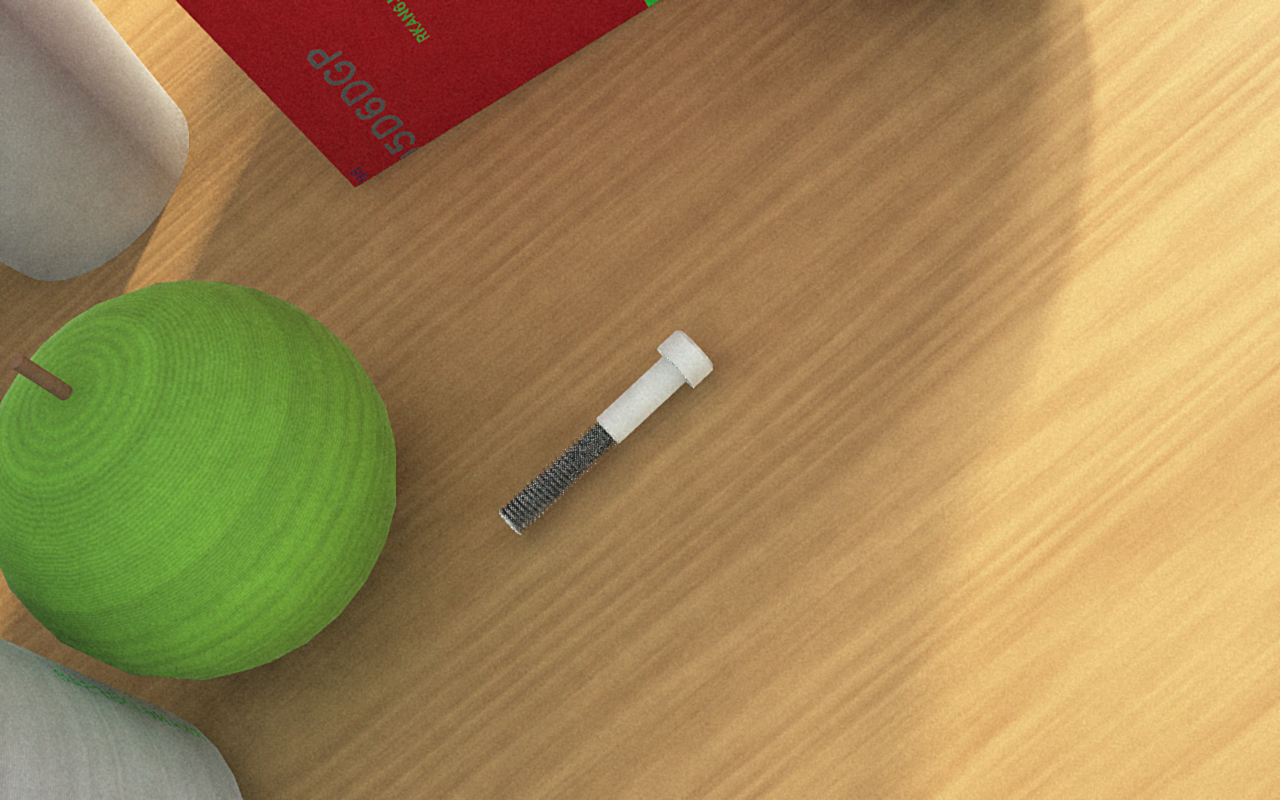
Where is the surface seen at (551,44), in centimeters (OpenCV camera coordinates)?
(-1.8, -7.4, 29.3)

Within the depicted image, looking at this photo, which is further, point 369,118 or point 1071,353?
point 369,118

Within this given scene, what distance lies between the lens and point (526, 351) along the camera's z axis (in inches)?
10.41

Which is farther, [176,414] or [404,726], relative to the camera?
[404,726]

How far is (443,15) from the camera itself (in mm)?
280

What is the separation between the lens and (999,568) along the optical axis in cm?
20.8

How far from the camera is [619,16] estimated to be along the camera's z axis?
294mm

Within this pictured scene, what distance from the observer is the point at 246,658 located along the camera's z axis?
22.6 cm

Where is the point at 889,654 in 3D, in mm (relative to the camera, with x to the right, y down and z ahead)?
(37, 38, 208)

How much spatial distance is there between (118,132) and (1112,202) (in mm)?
212

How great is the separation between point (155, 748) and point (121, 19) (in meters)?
0.229

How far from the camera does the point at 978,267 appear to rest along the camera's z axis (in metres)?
0.233

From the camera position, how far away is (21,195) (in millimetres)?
304

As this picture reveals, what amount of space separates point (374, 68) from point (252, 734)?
13.1cm

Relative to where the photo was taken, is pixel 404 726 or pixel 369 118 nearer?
pixel 404 726

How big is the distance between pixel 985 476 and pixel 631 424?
6.0cm

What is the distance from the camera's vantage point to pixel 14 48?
285 millimetres
